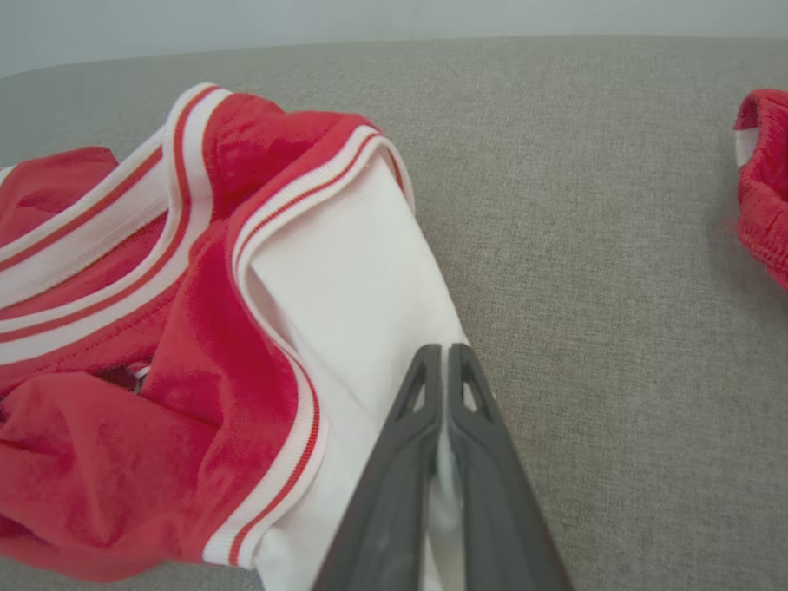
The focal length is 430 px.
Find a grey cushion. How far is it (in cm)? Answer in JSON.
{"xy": [734, 517], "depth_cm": 12.3}
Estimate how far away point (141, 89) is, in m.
0.319
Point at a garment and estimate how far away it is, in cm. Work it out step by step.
Pixel: (175, 305)
Endpoints: (117, 578), (225, 89)
Size in the image = sqrt((225 - 117)^2 + (578 - 89)^2) = 501 px
Actual size ≈ 16.9 cm
Depth = focal length * actual size / size in the image = 430 * 16.9 / 501 = 14.5 cm
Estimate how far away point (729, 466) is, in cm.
12.9
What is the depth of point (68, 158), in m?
0.205
